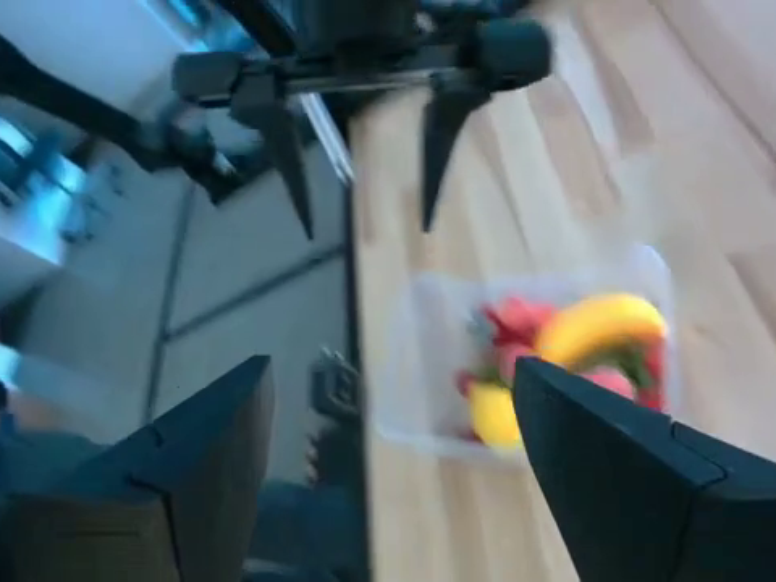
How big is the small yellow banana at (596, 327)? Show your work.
Real span ≈ 8.7 cm
Endpoints: (533, 349), (656, 307)
Span in the image = √((656 - 533)² + (349 - 307)²) = 130 px
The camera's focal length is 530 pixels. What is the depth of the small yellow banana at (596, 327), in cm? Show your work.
Distance = focal length · real span / span in the image = 530 · 8.7 / 130 = 35.5 cm
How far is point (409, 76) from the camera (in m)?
0.266
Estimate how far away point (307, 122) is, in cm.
78.7
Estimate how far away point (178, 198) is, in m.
3.092
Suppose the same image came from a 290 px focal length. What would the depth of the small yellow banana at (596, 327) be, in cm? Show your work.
Distance = focal length · real span / span in the image = 290 · 8.7 / 130 = 19.4 cm
